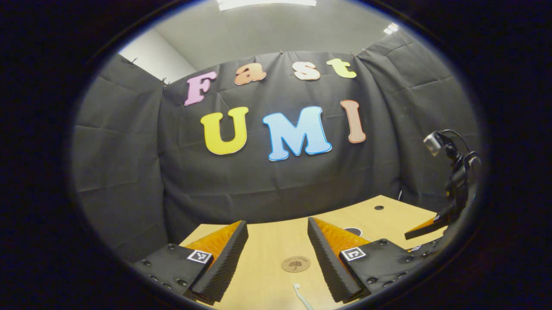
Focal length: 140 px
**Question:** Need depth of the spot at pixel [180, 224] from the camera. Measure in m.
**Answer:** Somewhere near 0.976 m.

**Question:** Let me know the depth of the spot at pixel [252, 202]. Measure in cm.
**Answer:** Depth: 93.9 cm.

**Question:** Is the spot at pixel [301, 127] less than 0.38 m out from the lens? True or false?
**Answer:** False.

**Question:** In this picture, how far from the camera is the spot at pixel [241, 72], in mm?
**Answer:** Looks like 1027 mm.

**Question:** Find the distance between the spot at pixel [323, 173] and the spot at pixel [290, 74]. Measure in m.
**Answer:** Roughly 0.953 m.

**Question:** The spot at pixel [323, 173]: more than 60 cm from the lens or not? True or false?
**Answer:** True.

